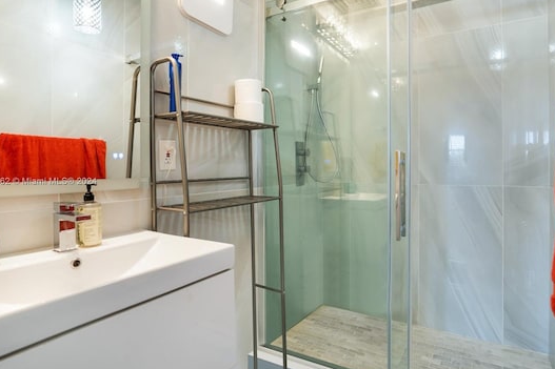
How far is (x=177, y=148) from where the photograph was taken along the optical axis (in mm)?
1345

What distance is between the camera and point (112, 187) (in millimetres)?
1107

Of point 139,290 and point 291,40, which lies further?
point 291,40

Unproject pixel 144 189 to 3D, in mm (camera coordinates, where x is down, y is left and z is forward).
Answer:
(18, 475, 1220)

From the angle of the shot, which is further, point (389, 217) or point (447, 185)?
point (447, 185)

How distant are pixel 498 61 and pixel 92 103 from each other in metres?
2.05

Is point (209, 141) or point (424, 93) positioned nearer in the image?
point (209, 141)

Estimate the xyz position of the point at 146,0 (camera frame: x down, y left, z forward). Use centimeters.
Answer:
(-67, 47, 122)

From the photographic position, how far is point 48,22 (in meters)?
0.96

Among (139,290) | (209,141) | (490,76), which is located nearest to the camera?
(139,290)

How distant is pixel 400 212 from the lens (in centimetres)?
146

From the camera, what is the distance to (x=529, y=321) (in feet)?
5.73

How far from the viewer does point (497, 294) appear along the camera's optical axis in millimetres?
1840

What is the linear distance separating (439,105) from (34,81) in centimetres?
198

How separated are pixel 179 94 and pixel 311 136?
0.95 m

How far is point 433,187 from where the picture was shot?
2.01m

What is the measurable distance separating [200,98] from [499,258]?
6.10 feet

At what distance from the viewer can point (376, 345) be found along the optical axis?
158cm

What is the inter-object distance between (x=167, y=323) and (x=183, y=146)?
593mm

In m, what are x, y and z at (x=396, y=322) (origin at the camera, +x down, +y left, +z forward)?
(0.65, -0.57, 1.53)

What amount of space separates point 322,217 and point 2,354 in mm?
1690

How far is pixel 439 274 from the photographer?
6.58 ft

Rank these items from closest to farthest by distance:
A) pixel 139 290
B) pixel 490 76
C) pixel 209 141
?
1. pixel 139 290
2. pixel 209 141
3. pixel 490 76
